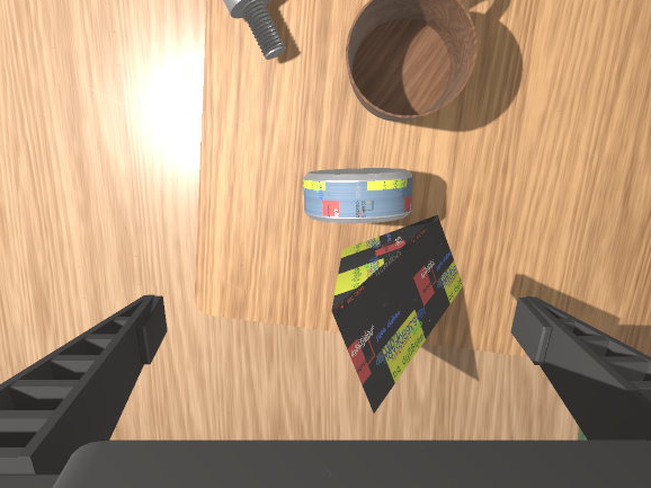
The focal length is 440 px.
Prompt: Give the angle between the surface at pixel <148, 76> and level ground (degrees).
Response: 0 degrees.

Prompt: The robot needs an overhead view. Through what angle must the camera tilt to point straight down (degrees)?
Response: 14 degrees.

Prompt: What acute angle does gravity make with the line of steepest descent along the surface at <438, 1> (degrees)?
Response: 0 degrees.

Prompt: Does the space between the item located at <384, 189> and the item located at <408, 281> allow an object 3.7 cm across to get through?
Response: No.

